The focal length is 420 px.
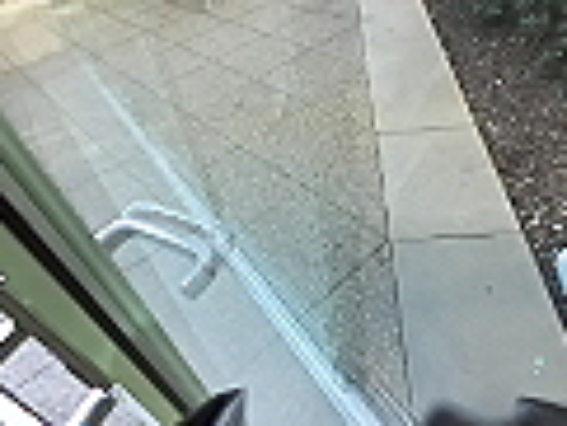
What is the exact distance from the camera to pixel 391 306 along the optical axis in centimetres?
126.5

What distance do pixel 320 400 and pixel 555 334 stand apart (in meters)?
0.70

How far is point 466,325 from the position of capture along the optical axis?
121.1 cm

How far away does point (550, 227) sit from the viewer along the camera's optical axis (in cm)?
143.9

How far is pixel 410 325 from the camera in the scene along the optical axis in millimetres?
1232

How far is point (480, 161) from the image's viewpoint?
166.8cm

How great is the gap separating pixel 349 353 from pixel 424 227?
1.799 ft

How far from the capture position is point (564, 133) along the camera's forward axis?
1725 mm

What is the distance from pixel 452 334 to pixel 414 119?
104.6 cm

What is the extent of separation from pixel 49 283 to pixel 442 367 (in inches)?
42.67

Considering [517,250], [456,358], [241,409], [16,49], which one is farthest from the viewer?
[517,250]

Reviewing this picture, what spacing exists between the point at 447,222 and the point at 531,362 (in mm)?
528

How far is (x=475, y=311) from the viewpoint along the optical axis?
1241 mm

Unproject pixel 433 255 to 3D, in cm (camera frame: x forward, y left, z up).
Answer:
(138.2, -50.2, -14.2)

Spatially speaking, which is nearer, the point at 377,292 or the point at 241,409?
the point at 241,409

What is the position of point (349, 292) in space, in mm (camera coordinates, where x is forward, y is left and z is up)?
(1201, -188, -228)

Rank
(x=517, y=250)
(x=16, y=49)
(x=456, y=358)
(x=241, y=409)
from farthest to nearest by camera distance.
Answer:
(x=517, y=250) → (x=456, y=358) → (x=16, y=49) → (x=241, y=409)

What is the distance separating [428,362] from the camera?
3.816 feet

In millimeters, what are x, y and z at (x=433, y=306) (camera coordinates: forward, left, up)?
(1259, -457, -287)

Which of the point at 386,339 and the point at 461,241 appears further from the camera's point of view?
the point at 461,241

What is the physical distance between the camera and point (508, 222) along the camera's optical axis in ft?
4.78

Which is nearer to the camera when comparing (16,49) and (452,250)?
(16,49)

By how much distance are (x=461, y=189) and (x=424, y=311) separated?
568 mm
